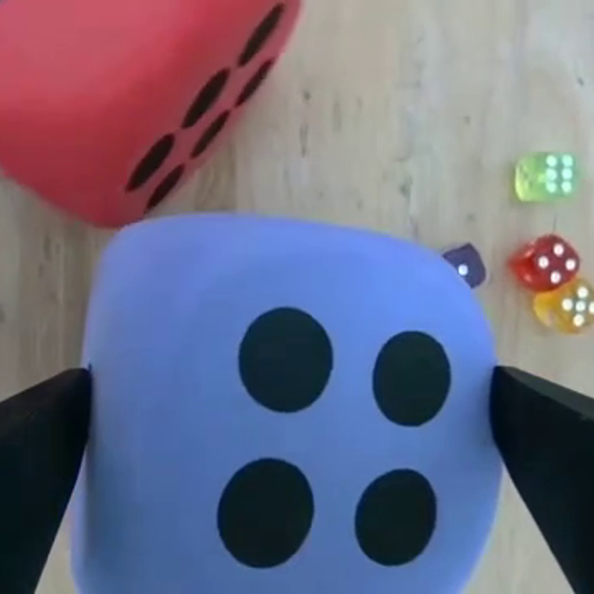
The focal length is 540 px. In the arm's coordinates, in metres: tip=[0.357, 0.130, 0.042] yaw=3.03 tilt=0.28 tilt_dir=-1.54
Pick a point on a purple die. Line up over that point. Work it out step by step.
Purple die: at (287, 413)
Going straight down, the gripper lands at: (288, 393)
Gap right in the image ≈ -0.001 m
Gap up in the image ≈ 0.003 m
Image right, in the arm's axes = (cos(yaw), sin(yaw)) = (cos(3.03), sin(3.03)) = (-0.994, 0.111)
Image up, in the arm's axes = (-sin(yaw), cos(yaw)) = (-0.111, -0.994)
Move = gap right × image right + gap up × image up = -0.001 × (-0.994, 0.111) + 0.003 × (-0.111, -0.994) = (0.001, -0.003) m
Target = tip + move = (0.357, 0.130) + (0.001, -0.003) = (0.358, 0.127) m
Length of the move = √(0.001² + (-0.003)²) = 0.003 m
Lined up already (within 0.02 m)? 0.003 < 0.02, so yes
